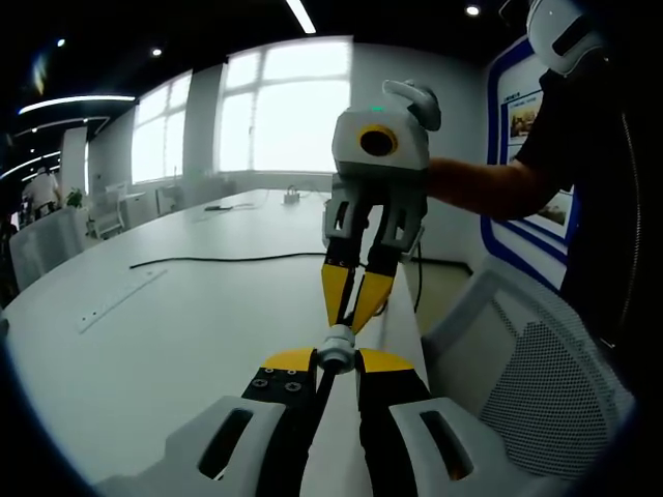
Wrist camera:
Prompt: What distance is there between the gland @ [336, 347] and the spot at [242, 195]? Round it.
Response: About 1.8 meters.

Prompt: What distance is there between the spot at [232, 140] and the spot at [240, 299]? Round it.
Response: About 2.8 meters.

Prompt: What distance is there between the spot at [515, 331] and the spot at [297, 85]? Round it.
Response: About 2.8 meters.

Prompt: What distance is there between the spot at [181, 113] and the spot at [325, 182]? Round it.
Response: About 2.7 meters.

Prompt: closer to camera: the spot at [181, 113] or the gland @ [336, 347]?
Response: The gland @ [336, 347].

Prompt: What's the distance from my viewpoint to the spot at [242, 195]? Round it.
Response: About 1.6 meters.

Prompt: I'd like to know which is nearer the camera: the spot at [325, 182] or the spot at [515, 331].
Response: The spot at [515, 331].

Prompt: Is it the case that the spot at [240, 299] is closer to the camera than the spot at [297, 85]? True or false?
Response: True.

